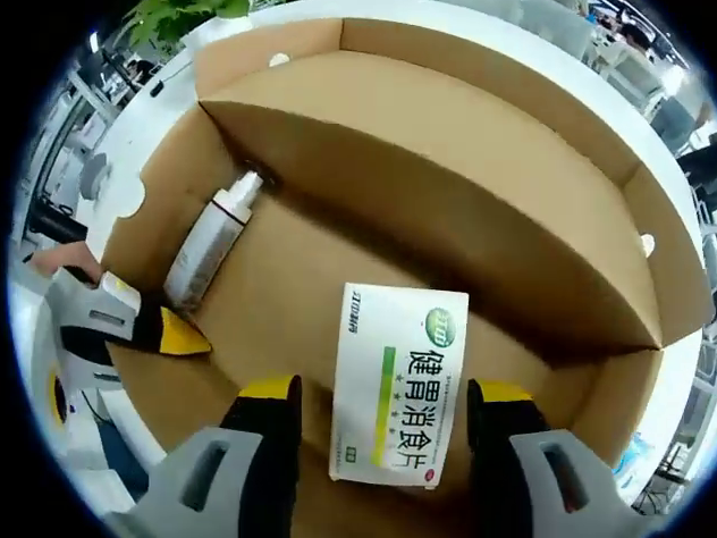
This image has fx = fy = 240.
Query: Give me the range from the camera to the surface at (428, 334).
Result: about 0.110 m
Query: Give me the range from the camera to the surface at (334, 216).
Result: about 0.161 m
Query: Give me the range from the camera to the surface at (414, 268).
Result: about 0.146 m
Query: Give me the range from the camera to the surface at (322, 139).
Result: about 0.087 m
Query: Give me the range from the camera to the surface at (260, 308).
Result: about 0.156 m
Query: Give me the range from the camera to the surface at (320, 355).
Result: about 0.143 m
